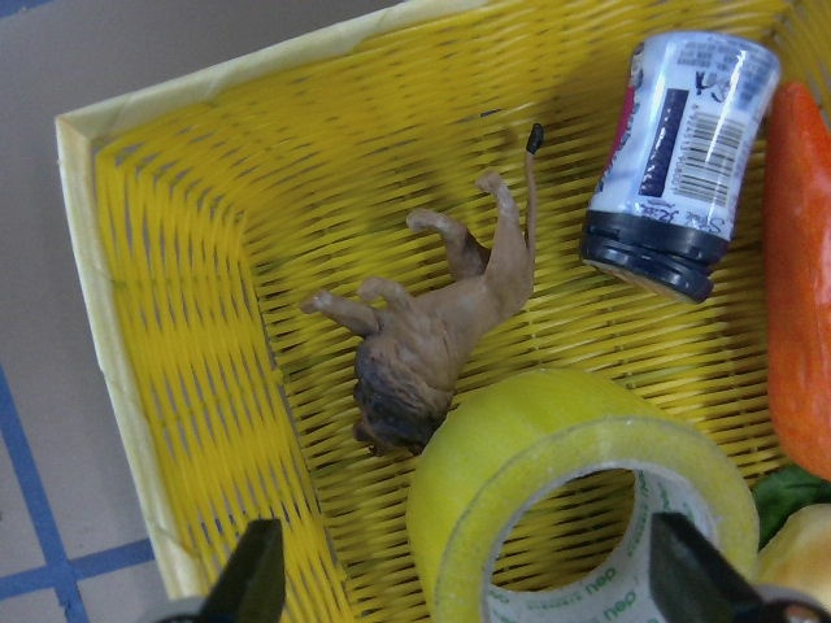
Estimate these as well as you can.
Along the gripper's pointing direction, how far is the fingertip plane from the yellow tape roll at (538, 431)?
25 mm.
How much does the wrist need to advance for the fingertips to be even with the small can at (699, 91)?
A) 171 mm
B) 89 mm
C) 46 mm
C) 46 mm
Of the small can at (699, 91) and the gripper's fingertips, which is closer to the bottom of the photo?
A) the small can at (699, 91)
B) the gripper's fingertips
B) the gripper's fingertips
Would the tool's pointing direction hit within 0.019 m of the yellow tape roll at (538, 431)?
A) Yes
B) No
B) No
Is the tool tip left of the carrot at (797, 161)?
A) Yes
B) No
A) Yes
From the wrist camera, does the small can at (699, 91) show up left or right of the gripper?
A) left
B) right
B) right
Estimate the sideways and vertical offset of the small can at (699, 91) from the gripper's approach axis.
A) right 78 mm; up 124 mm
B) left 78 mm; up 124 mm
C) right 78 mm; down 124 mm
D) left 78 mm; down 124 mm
A) right 78 mm; up 124 mm
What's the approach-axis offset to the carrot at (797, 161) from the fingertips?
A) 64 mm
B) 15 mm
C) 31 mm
A) 64 mm
